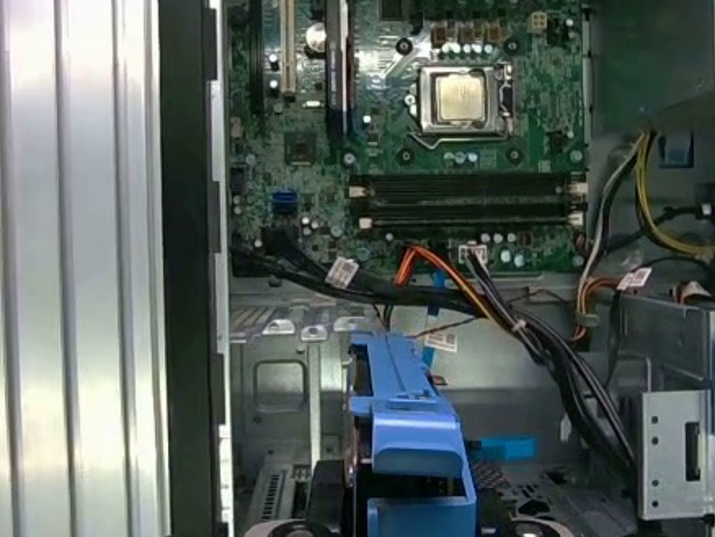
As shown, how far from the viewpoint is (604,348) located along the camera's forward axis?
1.370 ft

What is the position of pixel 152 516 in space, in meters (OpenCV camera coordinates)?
(-0.145, 0.176, 0.463)

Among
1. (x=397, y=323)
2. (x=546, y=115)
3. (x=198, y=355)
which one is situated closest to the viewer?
(x=198, y=355)

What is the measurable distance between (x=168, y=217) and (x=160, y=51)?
0.072 metres

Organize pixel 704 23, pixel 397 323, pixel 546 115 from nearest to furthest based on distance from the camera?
pixel 704 23 < pixel 397 323 < pixel 546 115

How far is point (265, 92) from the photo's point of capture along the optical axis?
1.421 ft

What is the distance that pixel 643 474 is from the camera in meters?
0.308

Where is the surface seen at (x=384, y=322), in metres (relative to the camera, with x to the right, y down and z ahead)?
(0.017, 0.033, 0.402)

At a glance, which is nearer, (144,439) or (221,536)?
(221,536)

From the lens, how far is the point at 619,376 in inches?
15.63

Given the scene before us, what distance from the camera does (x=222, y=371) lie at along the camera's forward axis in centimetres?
29.2

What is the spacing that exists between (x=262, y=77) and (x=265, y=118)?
0.089 ft

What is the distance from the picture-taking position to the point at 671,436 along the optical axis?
30.7 centimetres

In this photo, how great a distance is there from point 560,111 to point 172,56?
279 mm

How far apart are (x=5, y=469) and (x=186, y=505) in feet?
0.809

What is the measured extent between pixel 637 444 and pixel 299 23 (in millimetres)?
328

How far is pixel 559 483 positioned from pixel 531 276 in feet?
0.487

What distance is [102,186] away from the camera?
0.453 meters

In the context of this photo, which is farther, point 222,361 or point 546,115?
point 546,115

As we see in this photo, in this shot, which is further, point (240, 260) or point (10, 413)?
point (10, 413)

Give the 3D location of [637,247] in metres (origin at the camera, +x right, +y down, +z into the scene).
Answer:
(0.199, -0.015, 0.457)

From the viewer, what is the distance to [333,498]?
0.135m

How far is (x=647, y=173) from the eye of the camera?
1.504 ft
